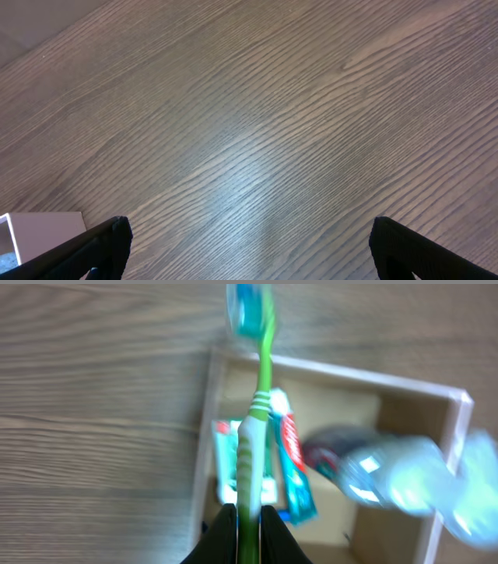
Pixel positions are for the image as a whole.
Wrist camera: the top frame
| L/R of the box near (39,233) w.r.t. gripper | left |
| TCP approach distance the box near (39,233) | 143 millimetres |
